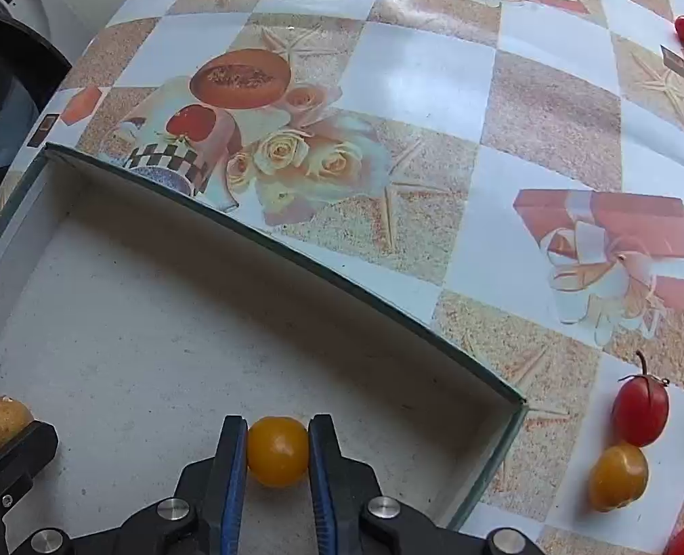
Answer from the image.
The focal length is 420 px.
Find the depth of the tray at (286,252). About 0.118m
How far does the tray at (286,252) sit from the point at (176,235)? About 0.064m
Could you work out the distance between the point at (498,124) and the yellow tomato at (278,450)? About 0.150m
